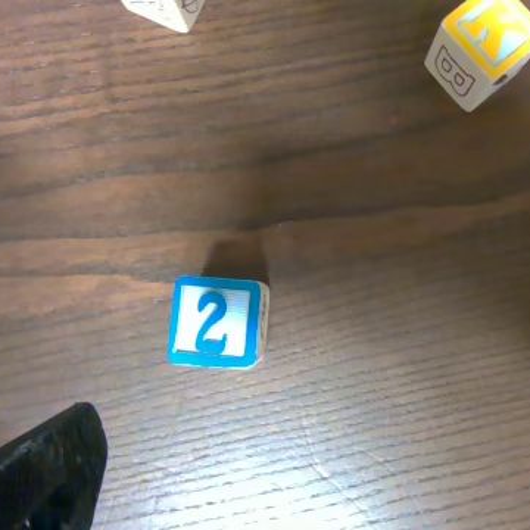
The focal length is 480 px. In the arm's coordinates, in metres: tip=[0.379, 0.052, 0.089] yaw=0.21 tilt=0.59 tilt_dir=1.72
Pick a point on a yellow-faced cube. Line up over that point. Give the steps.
Yellow-faced cube: at (492, 34)
Spot straight below the gripper: (325, 388)
Error right in the picture ≈ 0.060 m
Error up in the picture ≈ 0.132 m
Picture right, in the arm's axes = (cos(yaw), sin(yaw)) = (cos(0.21), sin(0.21)) = (0.978, 0.208)
Picture up, in the arm's axes = (-sin(yaw), cos(yaw)) = (-0.208, 0.978)
Move = error right · picture right + error up · picture up = 0.060 · (0.978, 0.208) + 0.132 · (-0.208, 0.978) = (0.031, 0.142) m
New position = tip + move = (0.379, 0.052) + (0.031, 0.142) = (0.410, 0.194) m
Distance to move = √(0.031² + 0.142²) = 0.145 m
Lined up already (within 0.02 m)? 0.145 ≥ 0.02, so no
